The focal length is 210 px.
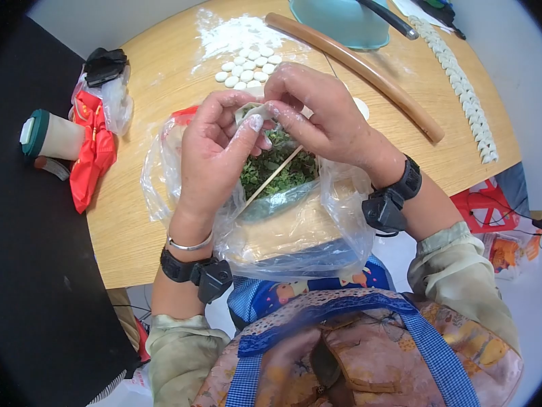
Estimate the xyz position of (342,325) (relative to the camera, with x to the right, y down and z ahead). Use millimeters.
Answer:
(77, 132, 190)

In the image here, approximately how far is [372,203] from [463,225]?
0.539 feet

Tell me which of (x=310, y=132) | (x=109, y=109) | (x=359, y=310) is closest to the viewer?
(x=310, y=132)

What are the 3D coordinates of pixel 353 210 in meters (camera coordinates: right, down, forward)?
(0.095, 0.008, 0.230)

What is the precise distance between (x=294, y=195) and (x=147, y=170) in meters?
0.19

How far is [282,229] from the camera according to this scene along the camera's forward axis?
0.28 m

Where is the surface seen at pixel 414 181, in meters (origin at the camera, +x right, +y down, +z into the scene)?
(0.162, -0.026, 0.195)

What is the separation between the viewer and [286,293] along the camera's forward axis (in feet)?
1.18

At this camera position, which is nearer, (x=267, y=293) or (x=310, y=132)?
(x=310, y=132)

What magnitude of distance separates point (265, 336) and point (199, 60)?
0.48 m

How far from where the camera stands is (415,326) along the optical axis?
15.4cm

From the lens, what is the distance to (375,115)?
295 millimetres

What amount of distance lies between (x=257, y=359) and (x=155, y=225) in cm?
26.6

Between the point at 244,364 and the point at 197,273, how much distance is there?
12.3 cm

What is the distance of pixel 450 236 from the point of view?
0.20m

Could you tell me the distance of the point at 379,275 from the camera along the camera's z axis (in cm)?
37.6

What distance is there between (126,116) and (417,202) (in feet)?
1.67

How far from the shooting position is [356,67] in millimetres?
286

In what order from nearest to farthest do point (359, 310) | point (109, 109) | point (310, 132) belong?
point (310, 132) < point (359, 310) < point (109, 109)

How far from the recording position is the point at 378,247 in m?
1.00

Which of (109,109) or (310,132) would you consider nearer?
(310,132)

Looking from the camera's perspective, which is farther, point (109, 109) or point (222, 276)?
point (109, 109)

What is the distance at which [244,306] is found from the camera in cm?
39.6
